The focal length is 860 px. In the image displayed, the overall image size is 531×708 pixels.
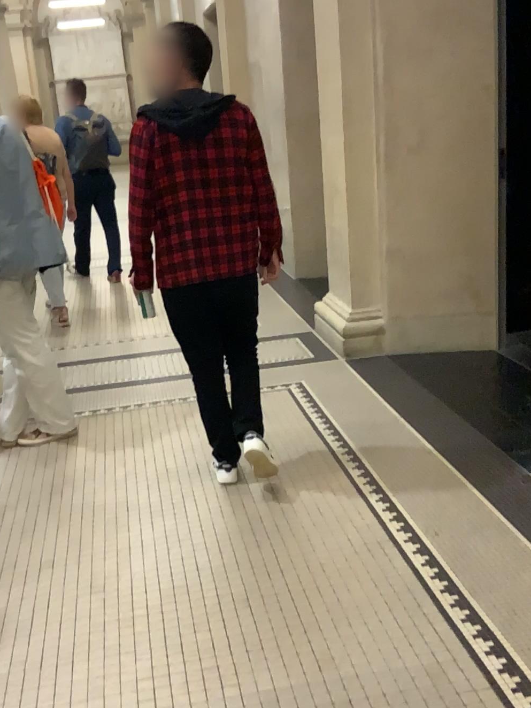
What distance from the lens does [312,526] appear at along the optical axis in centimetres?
311

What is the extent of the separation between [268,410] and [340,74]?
1918mm

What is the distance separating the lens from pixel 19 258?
3.81 metres

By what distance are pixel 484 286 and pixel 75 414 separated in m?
2.41

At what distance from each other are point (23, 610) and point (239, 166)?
1701 mm

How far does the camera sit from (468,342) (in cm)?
500

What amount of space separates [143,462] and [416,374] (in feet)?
5.35

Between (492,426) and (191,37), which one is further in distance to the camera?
(492,426)

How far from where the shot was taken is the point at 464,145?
15.4ft

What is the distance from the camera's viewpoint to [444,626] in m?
2.45

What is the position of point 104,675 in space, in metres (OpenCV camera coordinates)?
(-0.44, 0.88, 2.34)

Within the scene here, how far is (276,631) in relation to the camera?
2.49 meters

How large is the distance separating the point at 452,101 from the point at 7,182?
2.40 m

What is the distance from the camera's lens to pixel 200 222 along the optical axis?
10.1 feet

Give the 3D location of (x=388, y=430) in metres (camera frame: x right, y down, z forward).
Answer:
(0.56, 0.35, 3.94)

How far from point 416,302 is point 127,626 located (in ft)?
9.73

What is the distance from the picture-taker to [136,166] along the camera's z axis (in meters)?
3.09

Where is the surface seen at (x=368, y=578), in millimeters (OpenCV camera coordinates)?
(326, 714, 2732)

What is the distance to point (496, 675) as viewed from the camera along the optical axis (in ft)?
7.31

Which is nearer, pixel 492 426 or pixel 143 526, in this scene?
pixel 143 526
